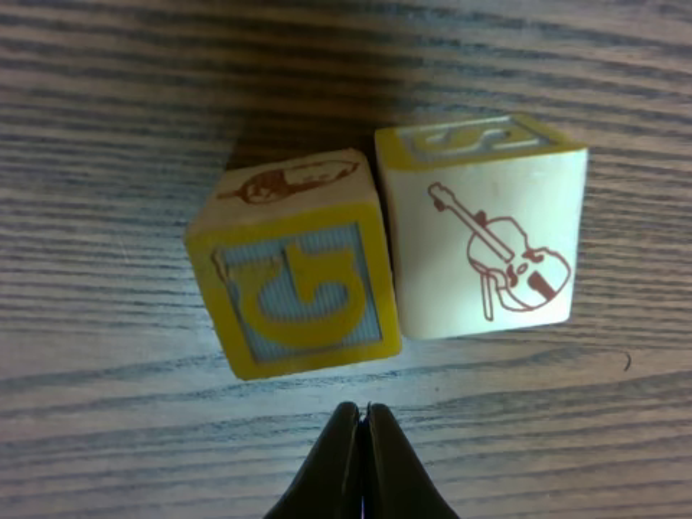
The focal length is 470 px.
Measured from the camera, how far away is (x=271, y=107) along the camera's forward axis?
3.56 inches

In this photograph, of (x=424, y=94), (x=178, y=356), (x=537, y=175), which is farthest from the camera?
(x=178, y=356)

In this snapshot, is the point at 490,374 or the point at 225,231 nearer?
the point at 225,231

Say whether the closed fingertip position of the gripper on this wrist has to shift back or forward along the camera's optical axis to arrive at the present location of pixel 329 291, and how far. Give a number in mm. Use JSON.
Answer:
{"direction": "back", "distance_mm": 21}

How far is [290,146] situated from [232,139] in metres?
0.01

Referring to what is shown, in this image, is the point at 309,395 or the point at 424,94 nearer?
the point at 424,94

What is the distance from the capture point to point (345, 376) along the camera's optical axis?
0.12 m

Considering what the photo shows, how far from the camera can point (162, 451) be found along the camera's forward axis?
13.1 cm

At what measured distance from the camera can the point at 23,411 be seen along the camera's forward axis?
123 mm

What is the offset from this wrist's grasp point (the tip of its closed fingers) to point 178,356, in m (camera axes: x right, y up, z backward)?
(-0.044, 0.010, -0.022)

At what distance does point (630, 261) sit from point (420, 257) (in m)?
0.07

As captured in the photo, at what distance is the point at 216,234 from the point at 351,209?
0.065 feet

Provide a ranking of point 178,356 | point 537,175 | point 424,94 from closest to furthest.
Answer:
point 537,175 < point 424,94 < point 178,356

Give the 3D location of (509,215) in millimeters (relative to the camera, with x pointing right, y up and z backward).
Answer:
(25, 7, -70)

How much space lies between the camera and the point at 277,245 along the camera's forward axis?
7.0cm

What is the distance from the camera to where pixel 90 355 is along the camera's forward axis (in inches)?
4.55

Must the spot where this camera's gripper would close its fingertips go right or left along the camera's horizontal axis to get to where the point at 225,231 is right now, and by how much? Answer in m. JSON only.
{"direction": "left", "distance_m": 0.020}

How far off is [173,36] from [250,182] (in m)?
0.03

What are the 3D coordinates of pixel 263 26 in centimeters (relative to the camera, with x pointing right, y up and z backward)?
(-1.5, 4.2, -8.4)

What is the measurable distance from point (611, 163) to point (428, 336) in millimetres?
57

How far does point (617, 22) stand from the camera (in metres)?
0.09

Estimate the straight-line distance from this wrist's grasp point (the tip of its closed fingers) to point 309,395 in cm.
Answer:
3.2

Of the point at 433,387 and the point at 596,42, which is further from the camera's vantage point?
the point at 433,387

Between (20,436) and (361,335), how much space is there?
10.8 cm

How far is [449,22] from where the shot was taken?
8.4 cm

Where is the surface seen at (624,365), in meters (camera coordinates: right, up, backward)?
(0.075, -0.029, -0.123)

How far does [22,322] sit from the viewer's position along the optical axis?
111 mm
